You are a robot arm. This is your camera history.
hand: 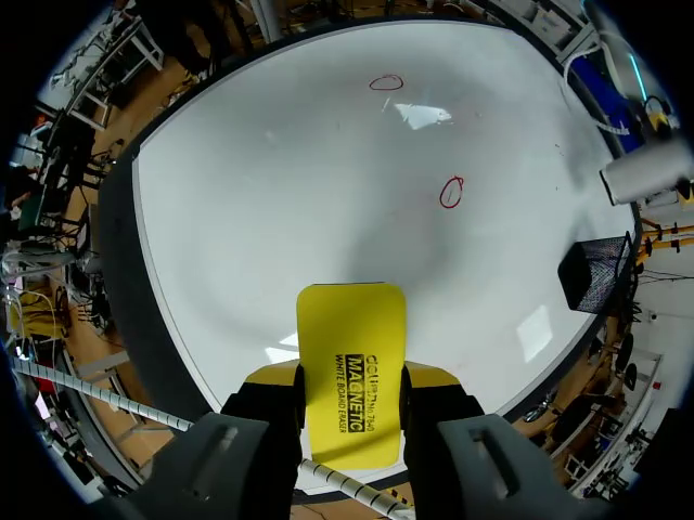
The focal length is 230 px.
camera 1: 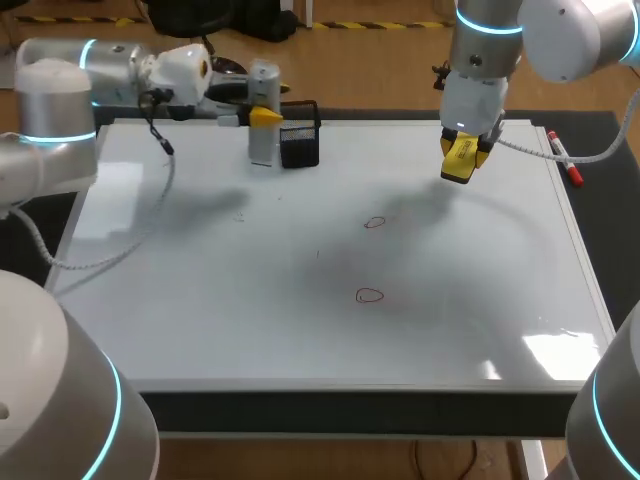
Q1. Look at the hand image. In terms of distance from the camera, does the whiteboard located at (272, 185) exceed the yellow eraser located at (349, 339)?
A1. yes

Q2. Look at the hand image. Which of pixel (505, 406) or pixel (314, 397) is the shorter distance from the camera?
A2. pixel (314, 397)

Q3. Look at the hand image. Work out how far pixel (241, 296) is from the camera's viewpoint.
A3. around 0.201 m

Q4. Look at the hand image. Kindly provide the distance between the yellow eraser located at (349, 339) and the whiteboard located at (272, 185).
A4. around 0.174 m

